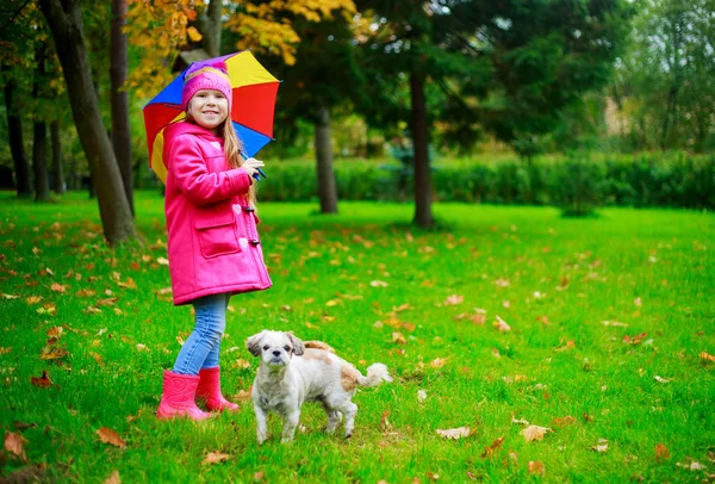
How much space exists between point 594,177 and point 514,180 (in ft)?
12.2

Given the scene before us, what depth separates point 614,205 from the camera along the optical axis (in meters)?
23.8

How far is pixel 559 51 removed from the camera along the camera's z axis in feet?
40.7

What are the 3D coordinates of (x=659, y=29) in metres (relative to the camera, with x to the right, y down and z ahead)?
(7.98, -5.62, 17.62)

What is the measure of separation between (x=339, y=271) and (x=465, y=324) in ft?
9.90

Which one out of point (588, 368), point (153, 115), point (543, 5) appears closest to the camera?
point (153, 115)

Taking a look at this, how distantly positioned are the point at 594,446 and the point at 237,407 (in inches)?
85.7

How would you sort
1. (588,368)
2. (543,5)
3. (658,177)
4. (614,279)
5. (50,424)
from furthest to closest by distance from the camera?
1. (658,177)
2. (543,5)
3. (614,279)
4. (588,368)
5. (50,424)

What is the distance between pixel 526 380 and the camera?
509cm

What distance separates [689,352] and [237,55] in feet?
14.9

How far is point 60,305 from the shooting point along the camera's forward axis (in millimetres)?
6320

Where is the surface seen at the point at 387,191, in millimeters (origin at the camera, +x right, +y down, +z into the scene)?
(1219, -2031, 26766)

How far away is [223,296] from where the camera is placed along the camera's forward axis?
3.94m

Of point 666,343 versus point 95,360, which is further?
point 666,343

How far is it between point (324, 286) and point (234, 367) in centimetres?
336

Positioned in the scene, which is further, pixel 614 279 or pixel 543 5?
pixel 543 5

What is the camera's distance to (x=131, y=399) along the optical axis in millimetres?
4129

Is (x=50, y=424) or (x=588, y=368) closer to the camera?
(x=50, y=424)

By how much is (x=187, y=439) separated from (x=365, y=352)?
226cm

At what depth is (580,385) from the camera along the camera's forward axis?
16.4 feet

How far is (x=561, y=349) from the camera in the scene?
6016 millimetres

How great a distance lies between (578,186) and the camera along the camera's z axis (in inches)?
776

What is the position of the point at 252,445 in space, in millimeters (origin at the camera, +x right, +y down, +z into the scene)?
(-575, 1108, 3641)
